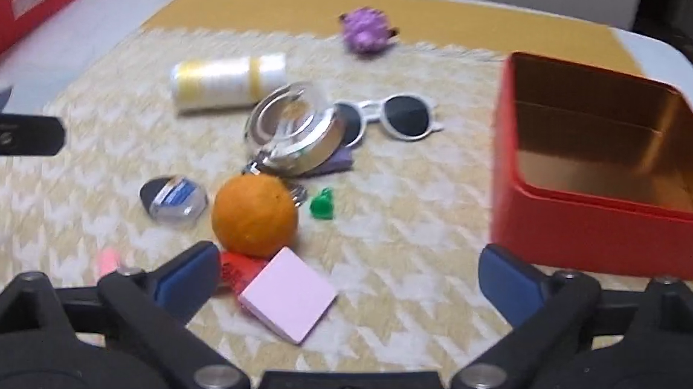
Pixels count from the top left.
1. To place the open red tin box near (610,166) at the green clip, which direction across the image would it travel, left or right? Answer in JSON.
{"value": "left"}
2. So the gripper opens to 100mm. Is the white-and-yellow bottle narrow enough for it? Answer in JSON.
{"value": true}
3. Getting the small dark oval case near (175,199) to the open red tin box near (610,166) means moving it which way on screen, right or left? Answer in JSON.
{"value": "right"}
4. In the image, should the white-and-yellow bottle move up or down to reach the small dark oval case near (175,199)? Answer in JSON.
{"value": "down"}
5. Is a finger opening of 23mm too small for the purple toy? Answer in JSON.
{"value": true}
6. The round silver tin near (296,124) stays put; if you carried the open red tin box near (610,166) there, would you move it right or left across the image? Answer in JSON.
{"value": "left"}
7. Where is the open red tin box near (610,166) relative to the white-and-yellow bottle in the image, left or right? Answer in JSON.
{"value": "right"}
8. which direction in depth does the purple toy travel to get to the green clip: farther from the camera or closer to it? Answer in JSON.
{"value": "closer"}
